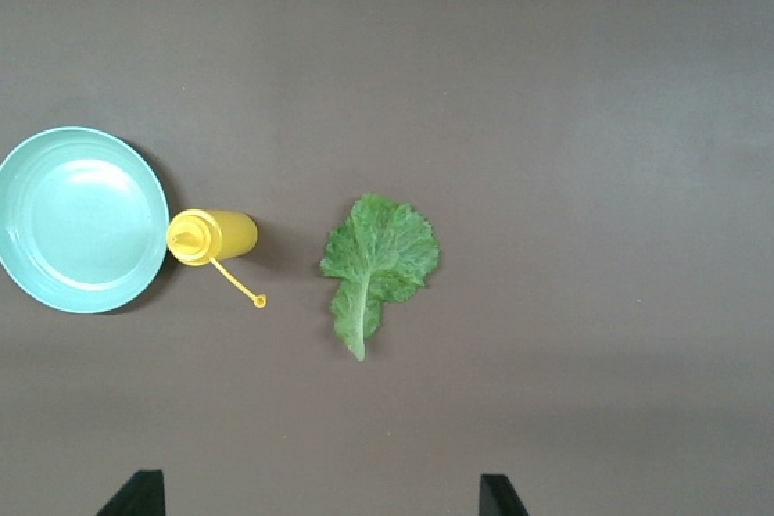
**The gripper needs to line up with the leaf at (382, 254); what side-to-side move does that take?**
Probably 3.6 cm to the right.

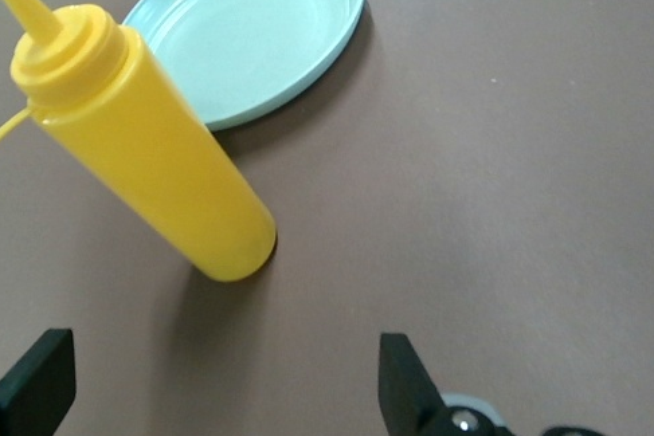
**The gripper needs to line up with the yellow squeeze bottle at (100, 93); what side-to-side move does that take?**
Probably 4.1 cm to the left.

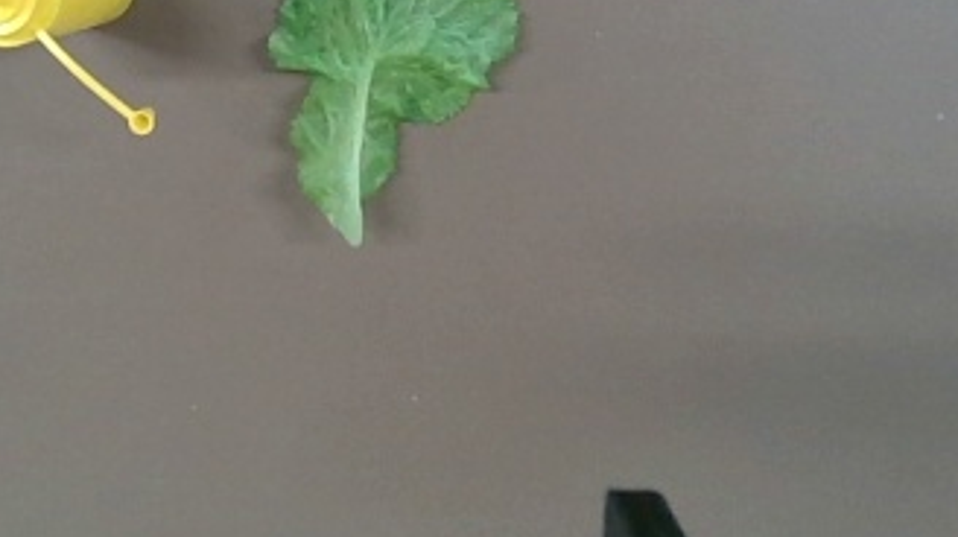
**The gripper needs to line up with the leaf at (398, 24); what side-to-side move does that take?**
Probably 3.6 cm to the right.

